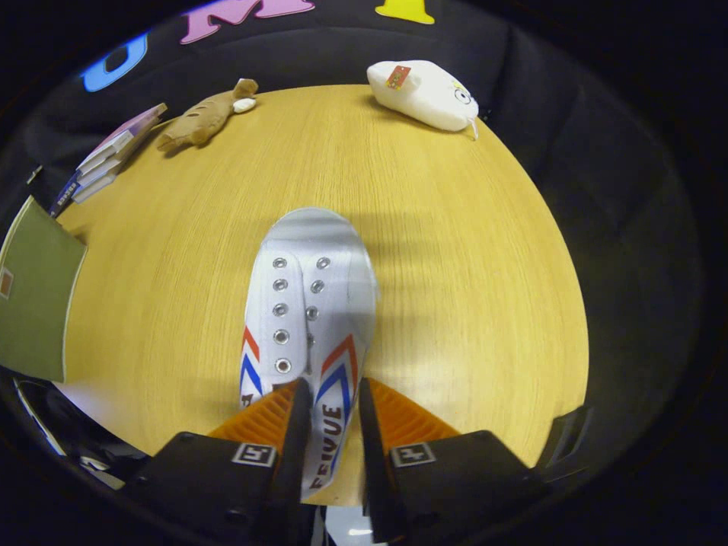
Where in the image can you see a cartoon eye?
[463, 97]

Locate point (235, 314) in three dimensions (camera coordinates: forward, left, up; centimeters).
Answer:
(18.6, 10.7, -4.0)

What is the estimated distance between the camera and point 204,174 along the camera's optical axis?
27.1cm

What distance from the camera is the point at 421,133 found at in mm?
313

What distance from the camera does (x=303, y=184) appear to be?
253 mm

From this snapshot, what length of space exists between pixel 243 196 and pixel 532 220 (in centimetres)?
33.9

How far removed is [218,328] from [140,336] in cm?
10.3

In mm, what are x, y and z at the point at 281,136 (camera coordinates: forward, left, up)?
(308, 117, 237)

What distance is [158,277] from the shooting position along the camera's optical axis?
0.650ft

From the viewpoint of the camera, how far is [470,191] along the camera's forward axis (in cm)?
25.5

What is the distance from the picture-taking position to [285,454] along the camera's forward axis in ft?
0.21

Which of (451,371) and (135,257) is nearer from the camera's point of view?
(451,371)

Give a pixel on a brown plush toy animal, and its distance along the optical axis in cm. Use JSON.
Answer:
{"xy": [205, 116], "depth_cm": 28.3}

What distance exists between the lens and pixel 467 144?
309 mm

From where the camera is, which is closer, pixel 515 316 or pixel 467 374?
pixel 467 374

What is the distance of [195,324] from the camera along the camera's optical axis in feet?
0.59

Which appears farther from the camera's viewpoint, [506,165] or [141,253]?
[506,165]

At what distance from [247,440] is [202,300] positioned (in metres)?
0.16

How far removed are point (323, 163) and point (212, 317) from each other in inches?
9.05
